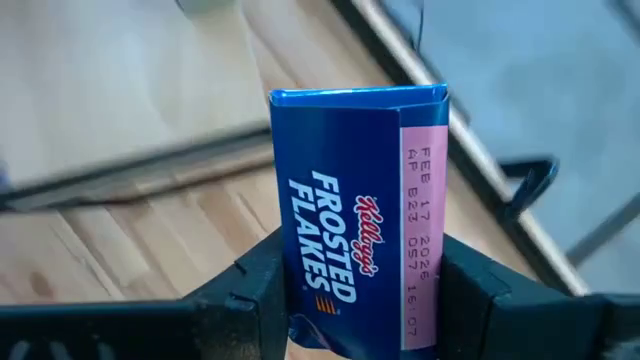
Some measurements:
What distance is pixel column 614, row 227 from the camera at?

Roughly 1299 mm.

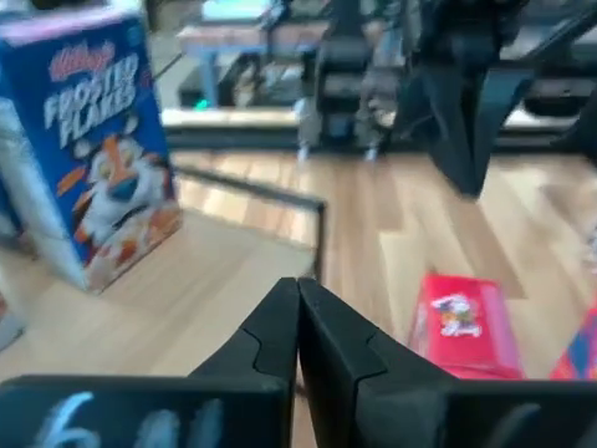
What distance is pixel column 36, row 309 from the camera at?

Roughly 192 mm.

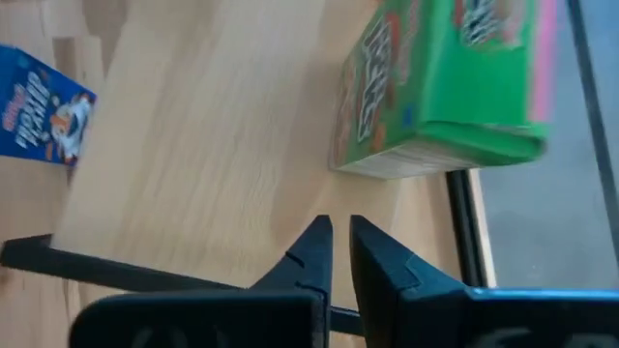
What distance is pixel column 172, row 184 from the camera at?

Roughly 188 mm.

